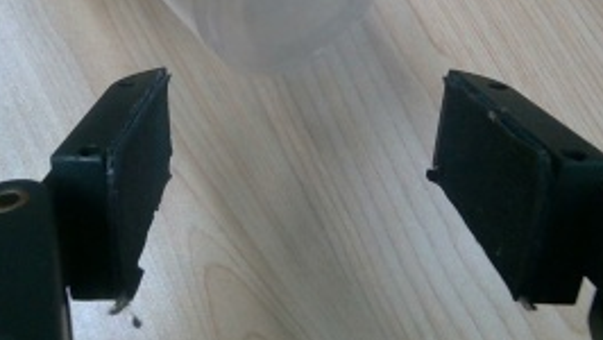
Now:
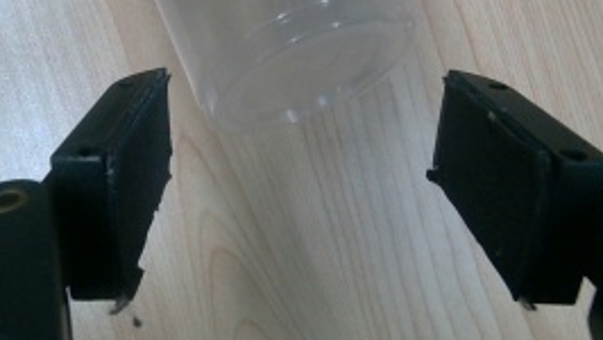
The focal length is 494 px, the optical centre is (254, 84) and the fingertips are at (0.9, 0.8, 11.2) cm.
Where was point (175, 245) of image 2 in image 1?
[167, 266]
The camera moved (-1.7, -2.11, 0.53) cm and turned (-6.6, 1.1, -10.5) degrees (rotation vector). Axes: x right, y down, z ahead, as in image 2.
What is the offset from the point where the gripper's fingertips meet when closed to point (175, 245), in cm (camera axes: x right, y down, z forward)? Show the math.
In image 1: (167, 266)
Lens distortion: small
Without the rotation = (167, 266) rotated by (6.6, -1.1, 10.5) degrees = (134, 186)
Shift in y = 186 - 245 = -59 px
Pixels from centre = 186 - 84 = 102 px
Depth = (focal length * move down - pixels from centre * move ahead) / shift = (494 * (-2.11) - 102 * 0.53) / (-59) = (-1042.34 - 54.06) / (-59) = -1096.4 / (-59) = 18.6 cm
Right of the camera = (x - centre x) * depth / focal length = (175 - 254) * 18.6 / 494 = -3.0 cm
Down from the camera = (y - centre y) * depth / focal length = (245 - 84) * 18.6 / 494 = 6.1 cm
From the fingertips = (right, down, depth) - fingertips = (-3.0, 6.1, 18.6) - (0.9, 0.8, 11.2) = (-3.9, 5.3, 7.4) cm
Would closing now pinch that exact spot? no
